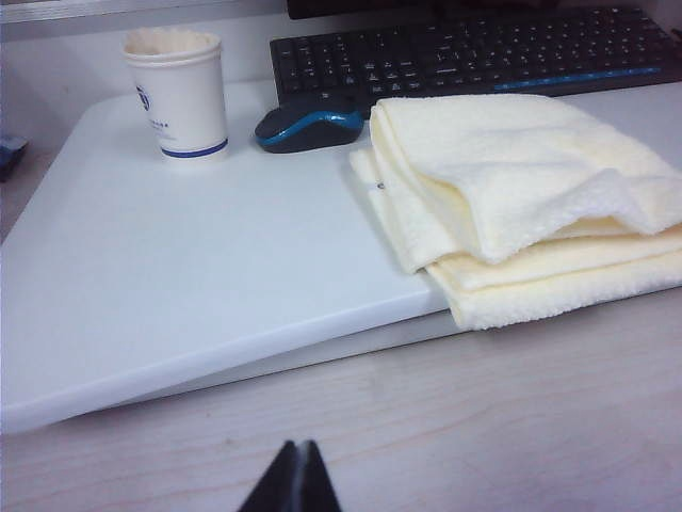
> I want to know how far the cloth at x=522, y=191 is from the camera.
Estimated at 264 millimetres.
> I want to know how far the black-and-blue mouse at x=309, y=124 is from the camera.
Estimated at 400 millimetres.
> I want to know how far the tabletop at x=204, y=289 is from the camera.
Estimated at 268 millimetres.
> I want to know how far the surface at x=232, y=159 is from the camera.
Estimated at 403 millimetres.
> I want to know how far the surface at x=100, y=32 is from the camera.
Estimated at 531 millimetres.
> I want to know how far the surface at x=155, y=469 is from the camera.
Estimated at 240 millimetres.
